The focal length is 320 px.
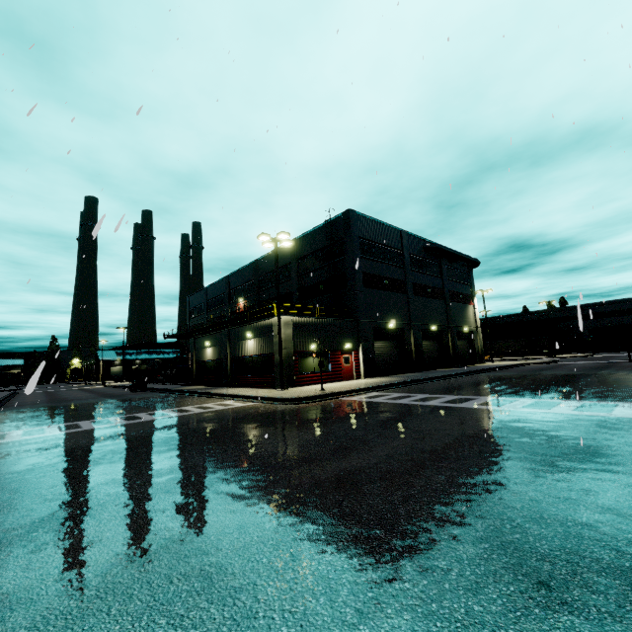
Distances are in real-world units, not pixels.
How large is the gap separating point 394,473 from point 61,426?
13781 millimetres

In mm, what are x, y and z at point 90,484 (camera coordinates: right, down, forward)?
(-4025, 3003, 5637)

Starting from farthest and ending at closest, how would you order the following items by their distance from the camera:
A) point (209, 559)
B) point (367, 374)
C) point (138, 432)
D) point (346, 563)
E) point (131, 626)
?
point (367, 374) > point (138, 432) > point (209, 559) > point (346, 563) > point (131, 626)

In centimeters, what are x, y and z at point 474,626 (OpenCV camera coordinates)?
(111, 218, 222)

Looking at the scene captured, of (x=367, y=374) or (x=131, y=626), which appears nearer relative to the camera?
(x=131, y=626)

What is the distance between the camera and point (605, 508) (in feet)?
12.2

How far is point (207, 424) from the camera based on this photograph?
11.0 meters

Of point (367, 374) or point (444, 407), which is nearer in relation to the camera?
point (444, 407)

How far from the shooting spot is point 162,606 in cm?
260

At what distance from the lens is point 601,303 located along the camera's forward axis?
69.9 meters

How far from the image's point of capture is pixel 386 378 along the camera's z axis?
80.9ft

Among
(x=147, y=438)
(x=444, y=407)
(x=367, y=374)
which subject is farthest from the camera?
(x=367, y=374)

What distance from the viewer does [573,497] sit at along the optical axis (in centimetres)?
403

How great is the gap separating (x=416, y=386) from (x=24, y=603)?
19.1m

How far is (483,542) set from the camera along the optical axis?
3191 millimetres

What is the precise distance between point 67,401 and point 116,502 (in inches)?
1066

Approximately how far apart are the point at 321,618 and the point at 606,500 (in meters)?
3.86

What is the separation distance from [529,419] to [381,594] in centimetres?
806

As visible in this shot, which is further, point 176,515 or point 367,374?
point 367,374

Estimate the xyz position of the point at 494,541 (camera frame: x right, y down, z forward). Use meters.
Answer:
(1.80, 2.28, 3.20)

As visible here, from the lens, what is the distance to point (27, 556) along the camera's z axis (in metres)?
3.46

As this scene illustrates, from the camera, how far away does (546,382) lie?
17281mm

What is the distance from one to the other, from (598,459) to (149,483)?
7642 mm
